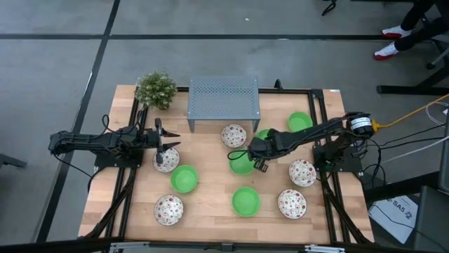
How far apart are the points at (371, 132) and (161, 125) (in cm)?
76.9
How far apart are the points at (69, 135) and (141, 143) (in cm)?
27.4
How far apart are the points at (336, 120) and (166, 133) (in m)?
0.623
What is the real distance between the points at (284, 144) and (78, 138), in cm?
77.3
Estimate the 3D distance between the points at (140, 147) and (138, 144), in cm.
1.5
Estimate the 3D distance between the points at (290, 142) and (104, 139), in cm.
69.7
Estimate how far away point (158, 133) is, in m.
0.918
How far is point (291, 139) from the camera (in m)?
0.750
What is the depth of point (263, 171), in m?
0.924
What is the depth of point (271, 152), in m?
0.798
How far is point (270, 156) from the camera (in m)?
0.794
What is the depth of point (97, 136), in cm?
87.1
